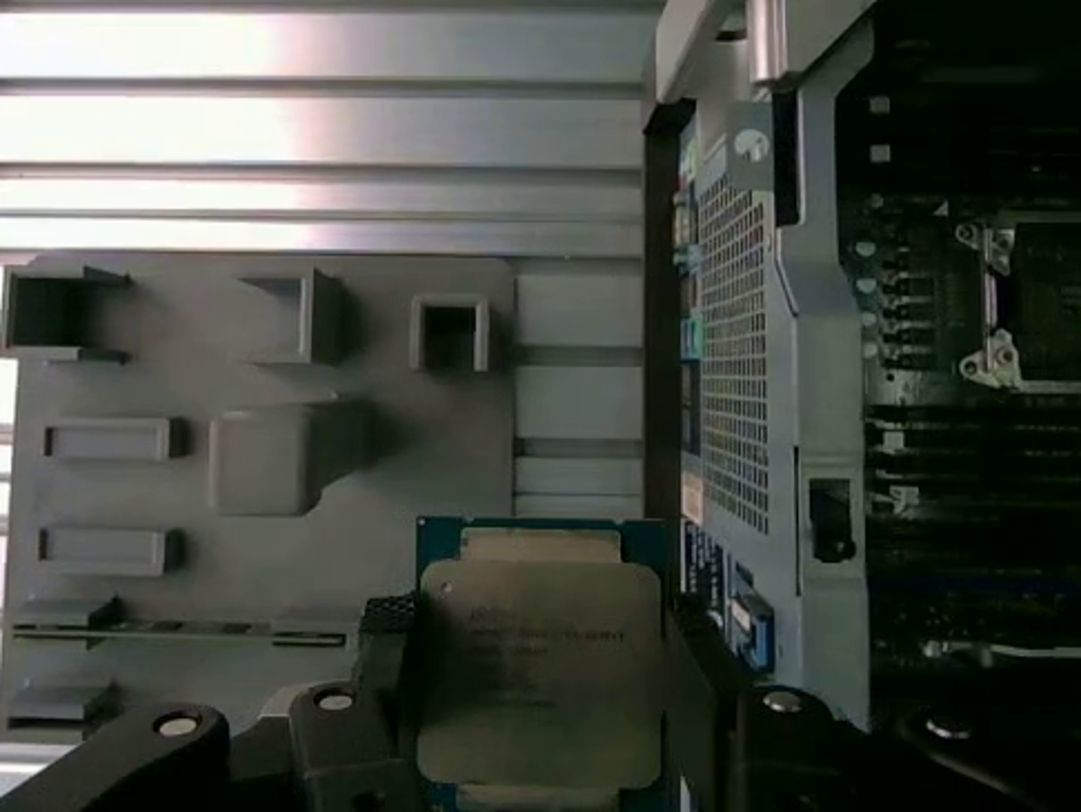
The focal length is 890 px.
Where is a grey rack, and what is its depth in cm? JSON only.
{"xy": [259, 477], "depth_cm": 24.0}
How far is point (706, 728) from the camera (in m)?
0.119
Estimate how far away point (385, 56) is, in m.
0.402
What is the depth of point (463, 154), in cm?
39.7
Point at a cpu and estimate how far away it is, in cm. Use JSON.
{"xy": [550, 679], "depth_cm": 15.1}
